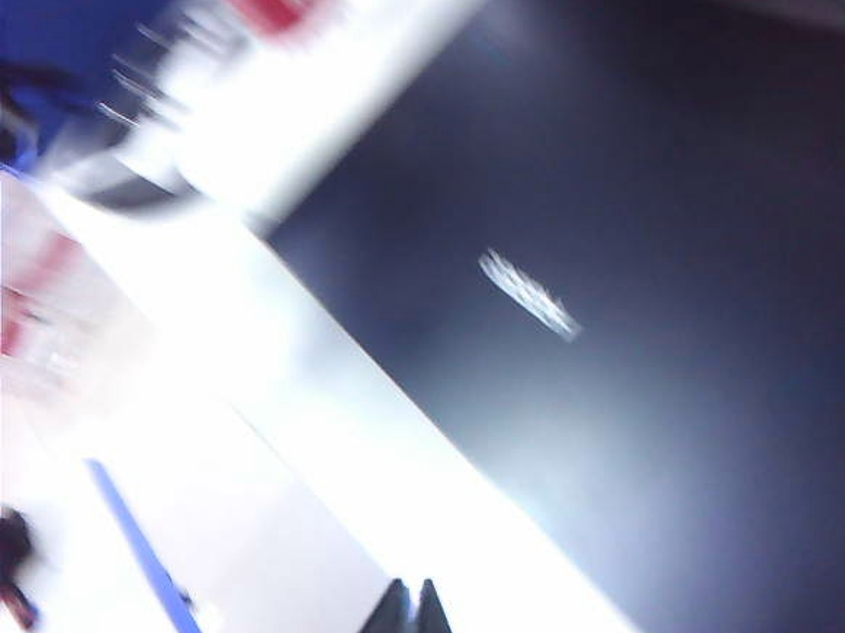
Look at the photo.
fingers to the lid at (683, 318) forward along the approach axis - 16.2 centimeters
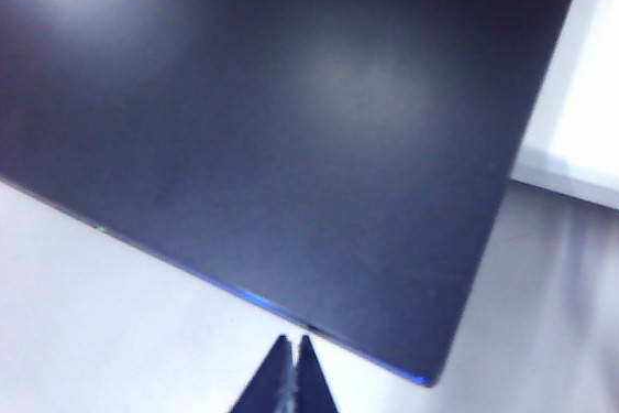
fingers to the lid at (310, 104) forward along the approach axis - 4.0 centimeters
